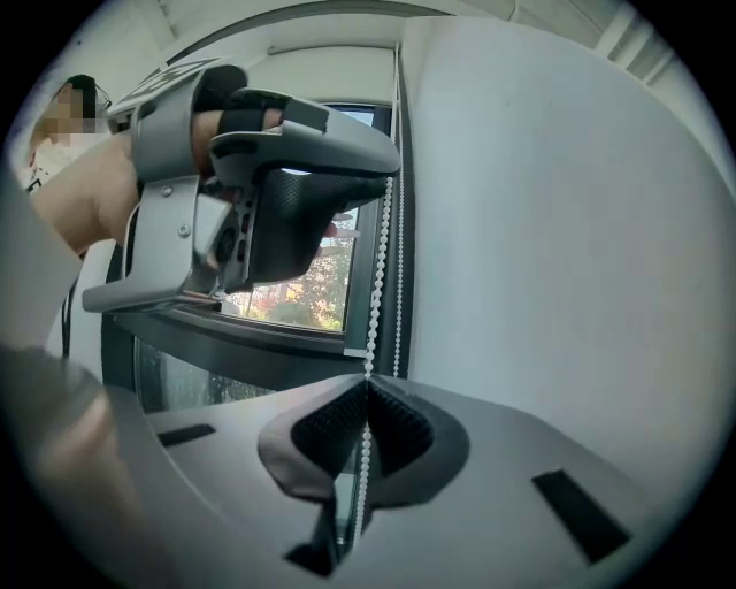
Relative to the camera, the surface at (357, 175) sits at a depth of 0.107 meters.
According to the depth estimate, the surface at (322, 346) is 0.227 meters from the camera.
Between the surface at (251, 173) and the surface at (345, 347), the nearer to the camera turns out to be the surface at (251, 173).
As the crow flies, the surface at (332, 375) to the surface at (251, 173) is 0.249 meters.
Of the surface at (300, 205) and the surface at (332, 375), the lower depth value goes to the surface at (300, 205).
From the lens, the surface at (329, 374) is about 0.234 meters away.
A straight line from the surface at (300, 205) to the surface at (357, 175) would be 0.044 meters long.
